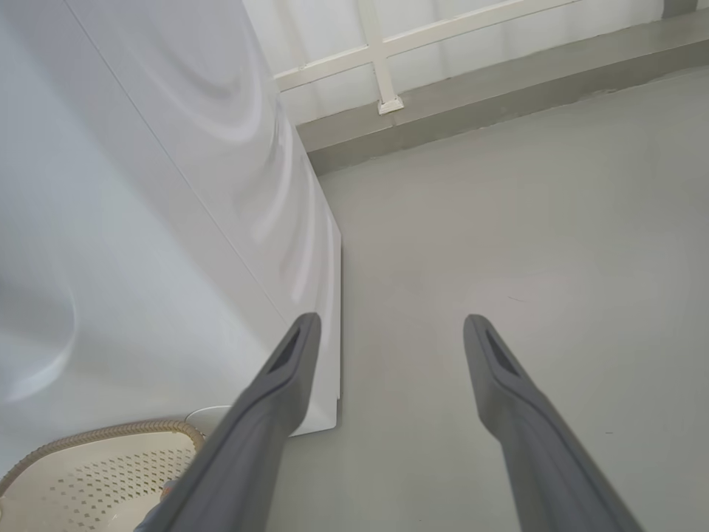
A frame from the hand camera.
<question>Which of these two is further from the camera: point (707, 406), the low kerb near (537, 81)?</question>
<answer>low kerb near (537, 81)</answer>
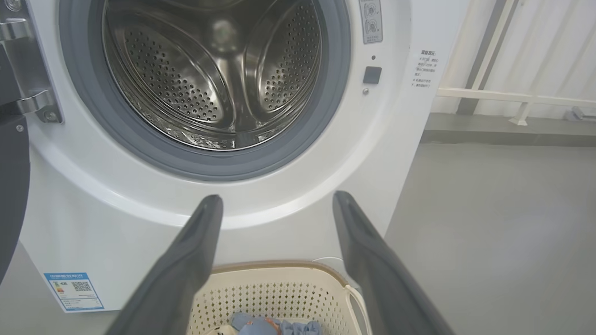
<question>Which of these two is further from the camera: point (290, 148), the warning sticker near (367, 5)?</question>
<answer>point (290, 148)</answer>
